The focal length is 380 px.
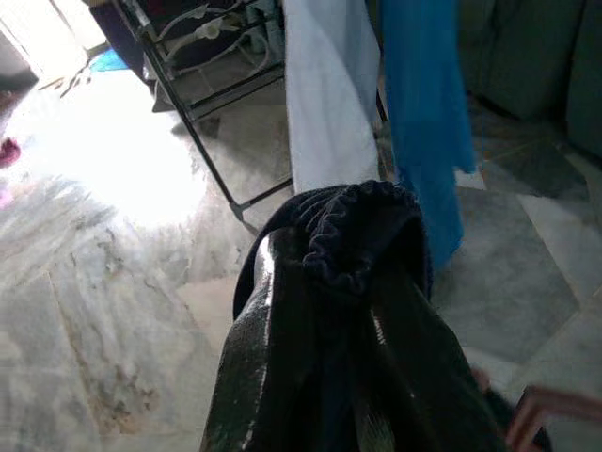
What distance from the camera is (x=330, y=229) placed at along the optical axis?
70 mm

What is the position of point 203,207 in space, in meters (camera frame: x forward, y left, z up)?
(1.253, 0.327, 0.060)

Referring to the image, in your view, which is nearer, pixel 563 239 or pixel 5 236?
pixel 563 239

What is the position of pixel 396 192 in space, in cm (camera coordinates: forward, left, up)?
(8.1, -2.0, 0.7)

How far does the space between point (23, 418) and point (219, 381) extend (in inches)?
46.21

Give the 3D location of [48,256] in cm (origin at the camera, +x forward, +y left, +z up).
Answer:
(129.4, 87.3, -10.5)

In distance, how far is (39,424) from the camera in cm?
90.0

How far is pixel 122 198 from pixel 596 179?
1481 millimetres

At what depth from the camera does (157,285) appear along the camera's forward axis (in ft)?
3.558

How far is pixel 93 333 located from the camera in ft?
3.379

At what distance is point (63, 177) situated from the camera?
1.610 metres

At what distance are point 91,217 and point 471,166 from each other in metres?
1.278

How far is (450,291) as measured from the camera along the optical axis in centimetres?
87.1

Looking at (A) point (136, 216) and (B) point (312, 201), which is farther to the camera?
(A) point (136, 216)

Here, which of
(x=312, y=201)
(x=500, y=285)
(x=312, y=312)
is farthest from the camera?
(x=500, y=285)

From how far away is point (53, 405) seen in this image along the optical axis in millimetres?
922

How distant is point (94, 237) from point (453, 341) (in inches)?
56.72

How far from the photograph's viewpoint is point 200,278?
41.85 inches

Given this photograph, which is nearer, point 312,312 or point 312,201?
point 312,312

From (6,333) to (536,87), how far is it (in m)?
1.639

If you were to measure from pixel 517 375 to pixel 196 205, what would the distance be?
3.313 feet

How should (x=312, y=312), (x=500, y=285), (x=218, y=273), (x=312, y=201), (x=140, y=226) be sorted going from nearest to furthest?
1. (x=312, y=312)
2. (x=312, y=201)
3. (x=500, y=285)
4. (x=218, y=273)
5. (x=140, y=226)

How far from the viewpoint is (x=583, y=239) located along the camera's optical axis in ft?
2.841
